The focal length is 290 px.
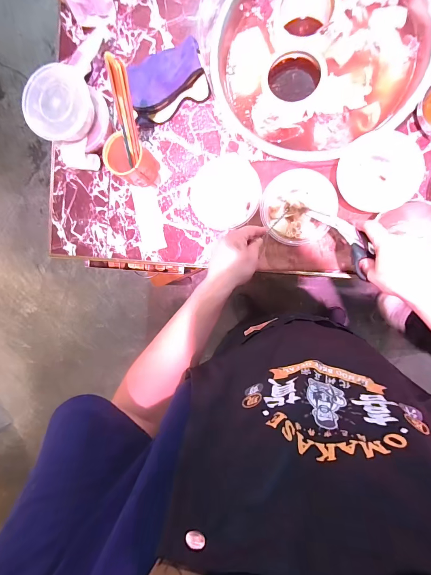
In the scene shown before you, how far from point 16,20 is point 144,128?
162.0 centimetres

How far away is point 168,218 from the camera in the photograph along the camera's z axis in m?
0.66

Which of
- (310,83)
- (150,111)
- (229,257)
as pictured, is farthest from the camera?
(150,111)

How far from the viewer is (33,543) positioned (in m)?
0.19

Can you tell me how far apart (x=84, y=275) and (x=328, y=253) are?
1398 millimetres

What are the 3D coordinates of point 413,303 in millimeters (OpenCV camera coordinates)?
(256, 21, 372)

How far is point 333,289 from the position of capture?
1.36 m

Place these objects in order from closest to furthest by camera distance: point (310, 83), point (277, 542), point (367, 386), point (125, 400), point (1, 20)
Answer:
point (277, 542) → point (367, 386) → point (125, 400) → point (310, 83) → point (1, 20)

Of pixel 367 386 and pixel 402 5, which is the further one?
pixel 402 5

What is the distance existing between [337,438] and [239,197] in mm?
502

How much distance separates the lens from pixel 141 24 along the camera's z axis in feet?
2.15

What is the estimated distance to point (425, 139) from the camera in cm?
55.7

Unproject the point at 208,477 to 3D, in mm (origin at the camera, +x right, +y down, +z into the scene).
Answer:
(-5, 139, 212)

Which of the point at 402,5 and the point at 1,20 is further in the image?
the point at 1,20

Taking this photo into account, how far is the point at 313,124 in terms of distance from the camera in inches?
24.48

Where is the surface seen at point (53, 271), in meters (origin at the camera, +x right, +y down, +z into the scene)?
(-0.914, -0.088, 1.621)

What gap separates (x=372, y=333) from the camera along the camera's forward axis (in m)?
1.30

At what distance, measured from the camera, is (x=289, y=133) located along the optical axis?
0.62 metres

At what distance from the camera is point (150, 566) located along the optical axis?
17.1 centimetres

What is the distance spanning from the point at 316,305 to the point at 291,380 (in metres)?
1.13

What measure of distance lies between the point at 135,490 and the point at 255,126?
669mm

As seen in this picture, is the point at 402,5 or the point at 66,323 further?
the point at 66,323

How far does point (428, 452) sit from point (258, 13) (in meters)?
0.85
